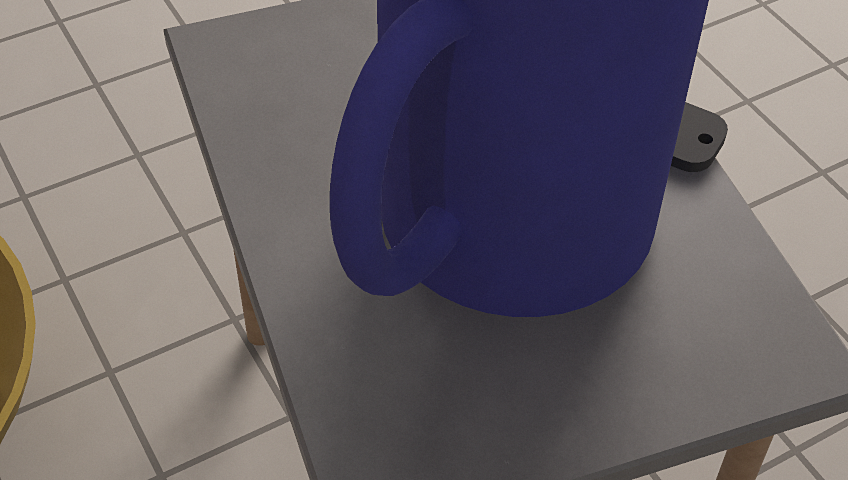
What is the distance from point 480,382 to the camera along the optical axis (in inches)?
11.56

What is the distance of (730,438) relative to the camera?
0.287m

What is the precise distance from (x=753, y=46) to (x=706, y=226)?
27.6 cm

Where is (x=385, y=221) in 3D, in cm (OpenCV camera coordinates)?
(-1.0, -0.5, 31.8)

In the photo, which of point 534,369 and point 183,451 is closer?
point 534,369

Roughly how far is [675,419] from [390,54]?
114 mm

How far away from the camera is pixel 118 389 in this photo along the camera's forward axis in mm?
452

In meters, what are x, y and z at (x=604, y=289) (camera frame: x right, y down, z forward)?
(0.044, 0.012, 0.307)

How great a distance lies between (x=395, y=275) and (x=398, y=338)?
38 mm

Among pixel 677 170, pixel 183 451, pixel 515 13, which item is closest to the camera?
pixel 515 13

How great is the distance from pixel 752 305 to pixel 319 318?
105mm

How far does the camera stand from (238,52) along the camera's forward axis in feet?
1.202

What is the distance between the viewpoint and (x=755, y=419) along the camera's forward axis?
0.945 ft

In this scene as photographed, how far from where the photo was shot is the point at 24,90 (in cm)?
55.2

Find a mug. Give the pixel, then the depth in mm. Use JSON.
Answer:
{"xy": [511, 148], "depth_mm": 263}

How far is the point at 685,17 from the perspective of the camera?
250mm

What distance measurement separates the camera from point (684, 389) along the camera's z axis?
293mm

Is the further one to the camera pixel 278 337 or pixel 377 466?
pixel 278 337
